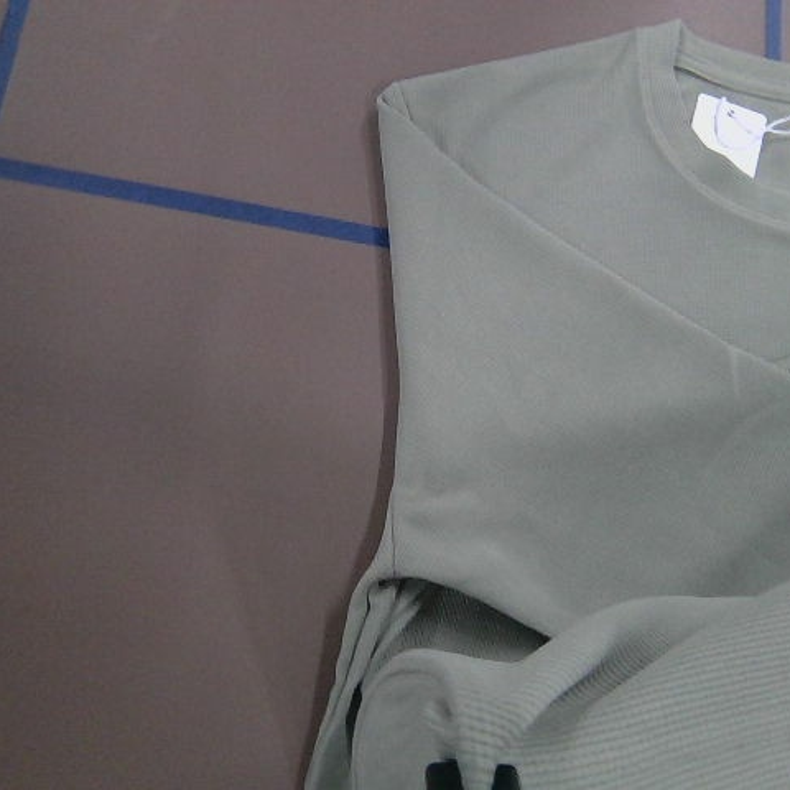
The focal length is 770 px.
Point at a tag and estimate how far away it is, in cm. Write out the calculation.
Pixel: (724, 129)
Edge pixels: (694, 118), (760, 147)
Apparent span = sqrt((760 - 694)^2 + (147 - 118)^2) = 72 px
Physical span: about 4.0 cm
Distance from the camera = focal length * physical span / apparent span = 770 * 4.0 / 72 = 42.8 cm
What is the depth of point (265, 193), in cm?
37.5
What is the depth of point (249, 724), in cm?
32.8
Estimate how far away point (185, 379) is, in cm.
35.3
